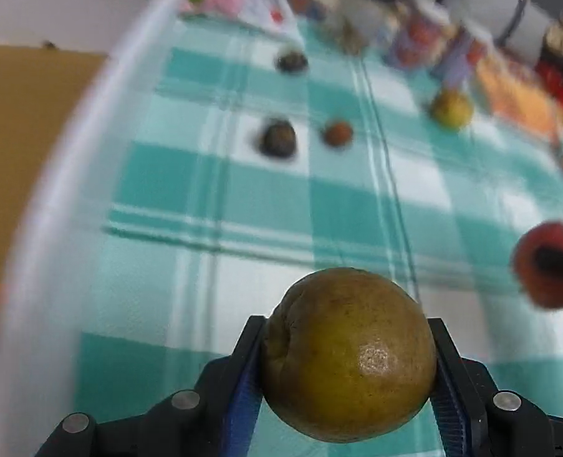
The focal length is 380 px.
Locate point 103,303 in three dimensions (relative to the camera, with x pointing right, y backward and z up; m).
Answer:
(-0.123, -0.239, -0.050)

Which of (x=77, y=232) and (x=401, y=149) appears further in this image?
(x=401, y=149)

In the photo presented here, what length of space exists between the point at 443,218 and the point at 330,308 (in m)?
0.340

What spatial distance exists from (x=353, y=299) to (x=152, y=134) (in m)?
0.300

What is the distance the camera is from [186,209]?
11.94 inches

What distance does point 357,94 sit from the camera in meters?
0.483

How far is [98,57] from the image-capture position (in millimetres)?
375

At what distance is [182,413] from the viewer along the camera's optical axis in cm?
7.6

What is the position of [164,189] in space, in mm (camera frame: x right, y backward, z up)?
(-98, -308, 32)

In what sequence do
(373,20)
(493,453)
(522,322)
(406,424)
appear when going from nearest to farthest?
(493,453)
(406,424)
(522,322)
(373,20)

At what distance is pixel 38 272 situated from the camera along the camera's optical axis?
0.459 ft

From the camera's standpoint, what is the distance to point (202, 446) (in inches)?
2.74

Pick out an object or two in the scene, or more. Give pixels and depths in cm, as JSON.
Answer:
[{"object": "brownish-green round fruit", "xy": [349, 355], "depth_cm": 8.4}, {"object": "white box", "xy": [37, 214], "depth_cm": 15.3}]

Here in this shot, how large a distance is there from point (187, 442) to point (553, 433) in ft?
0.261

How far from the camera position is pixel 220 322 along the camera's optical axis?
257 mm

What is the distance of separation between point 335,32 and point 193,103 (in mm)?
285

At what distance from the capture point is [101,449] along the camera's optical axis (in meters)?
0.068

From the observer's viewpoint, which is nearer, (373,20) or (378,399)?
(378,399)
